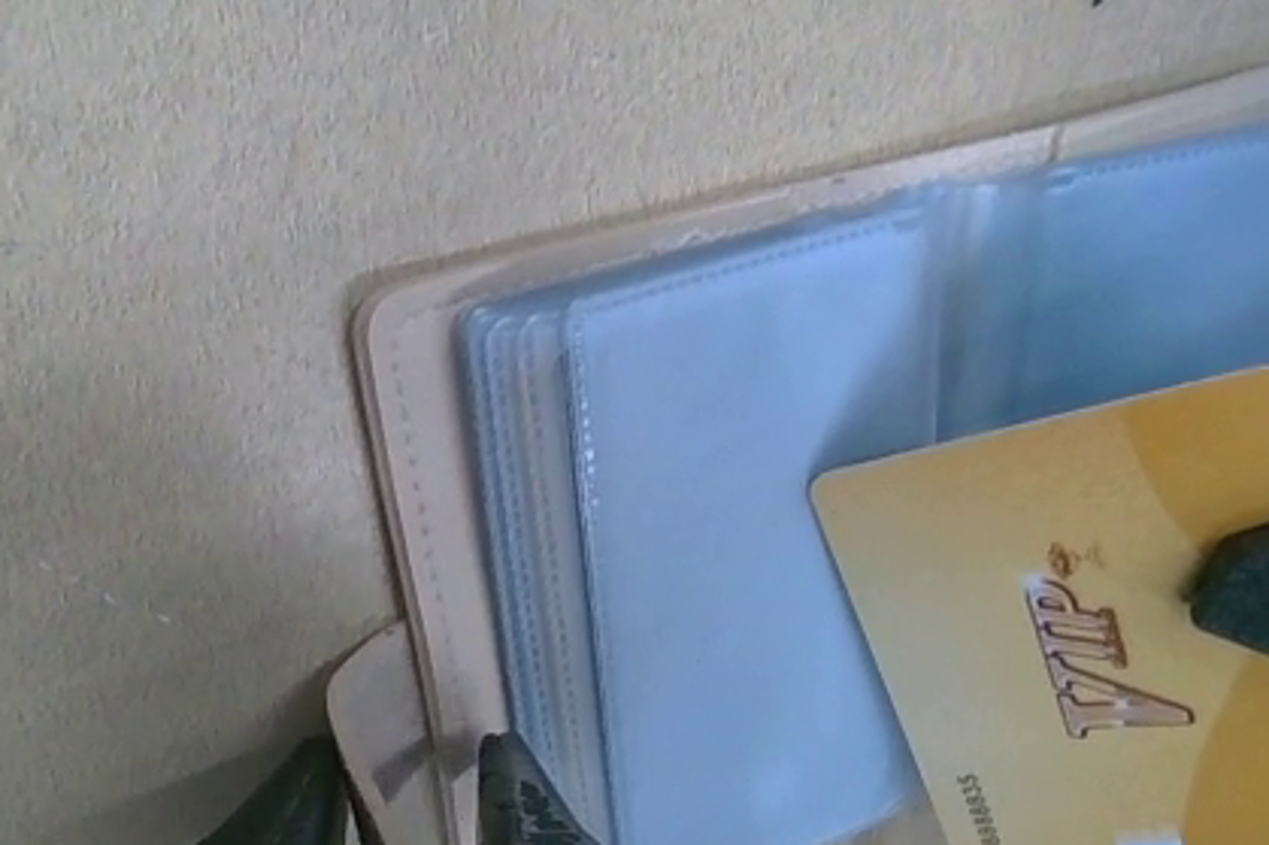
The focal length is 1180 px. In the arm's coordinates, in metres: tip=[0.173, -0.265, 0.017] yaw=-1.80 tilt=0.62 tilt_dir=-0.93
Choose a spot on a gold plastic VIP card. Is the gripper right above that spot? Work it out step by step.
Gold plastic VIP card: at (1067, 625)
Spot straight below the gripper: (400, 748)
Error right in the picture ≈ 0.082 m
Error up in the picture ≈ 0.014 m
Picture right, in the arm's axes = (cos(yaw), sin(yaw)) = (cos(-1.80), sin(-1.80)) = (-0.227, -0.974)
Picture up, in the arm's axes = (-sin(yaw), cos(yaw)) = (0.974, -0.227)
Move = error right × picture right + error up × picture up = 0.082 × (-0.227, -0.974) + 0.014 × (0.974, -0.227) = (-0.005, -0.083) m
Target = tip + move = (0.173, -0.265) + (-0.005, -0.083) = (0.168, -0.348) m
Length of the move = √((-0.005)² + (-0.083)²) = 0.083 m
Lined up (within 0.02 m)? 0.083 ≥ 0.02, so no
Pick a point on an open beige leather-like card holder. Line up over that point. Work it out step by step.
Open beige leather-like card holder: at (407, 404)
Spot straight below the gripper: (400, 748)
Error right in the picture ≈ 0.002 m
Error up in the picture ≈ 0.045 m
Picture right, in the arm's axes = (cos(yaw), sin(yaw)) = (cos(-1.80), sin(-1.80)) = (-0.227, -0.974)
Picture up, in the arm's axes = (-sin(yaw), cos(yaw)) = (0.974, -0.227)
Move = error right × picture right + error up × picture up = 0.002 × (-0.227, -0.974) + 0.045 × (0.974, -0.227) = (0.043, -0.012) m
Target = tip + move = (0.173, -0.265) + (0.043, -0.012) = (0.216, -0.277) m
Length of the move = √(0.043² + (-0.012)²) = 0.045 m
Already lined up (within 0.02 m)? 0.045 ≥ 0.02, so no
